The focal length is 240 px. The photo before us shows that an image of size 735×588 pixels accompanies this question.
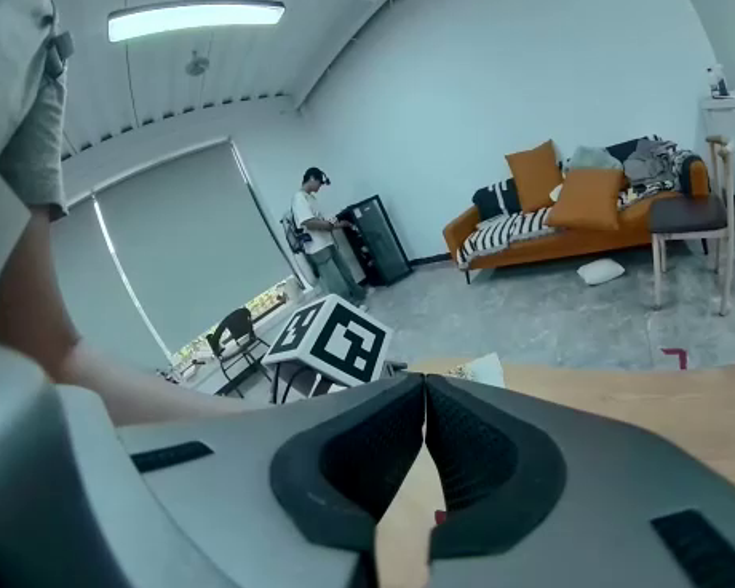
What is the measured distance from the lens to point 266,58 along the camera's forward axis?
182.0 cm

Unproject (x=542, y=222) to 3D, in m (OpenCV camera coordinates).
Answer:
(1.067, -0.423, 1.179)

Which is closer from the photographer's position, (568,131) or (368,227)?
(568,131)

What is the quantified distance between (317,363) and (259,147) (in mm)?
3375

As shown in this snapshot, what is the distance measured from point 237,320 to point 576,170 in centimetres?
315.6

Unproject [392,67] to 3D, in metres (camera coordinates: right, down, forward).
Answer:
(0.120, -2.151, 1.717)

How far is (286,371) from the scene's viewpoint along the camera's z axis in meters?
0.195

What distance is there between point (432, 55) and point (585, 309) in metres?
2.302

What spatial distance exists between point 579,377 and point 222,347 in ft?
9.611

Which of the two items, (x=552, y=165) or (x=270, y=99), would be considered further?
(x=270, y=99)

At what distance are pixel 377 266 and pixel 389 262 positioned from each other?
14.1cm

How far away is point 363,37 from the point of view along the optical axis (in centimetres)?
169.0

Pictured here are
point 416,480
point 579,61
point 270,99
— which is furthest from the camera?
point 270,99

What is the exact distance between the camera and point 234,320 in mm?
2423

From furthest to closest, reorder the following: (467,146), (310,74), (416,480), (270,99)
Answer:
1. (270,99)
2. (310,74)
3. (467,146)
4. (416,480)

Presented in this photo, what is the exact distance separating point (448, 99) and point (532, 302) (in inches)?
71.40

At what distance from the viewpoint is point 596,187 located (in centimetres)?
85.3

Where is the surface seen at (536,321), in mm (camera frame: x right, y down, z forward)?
(885, 178, 1087)

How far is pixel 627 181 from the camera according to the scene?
0.826 meters

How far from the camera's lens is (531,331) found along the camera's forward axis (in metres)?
1.061

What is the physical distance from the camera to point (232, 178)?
8.734ft

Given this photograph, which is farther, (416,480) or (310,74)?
(310,74)

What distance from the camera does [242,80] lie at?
6.617 ft
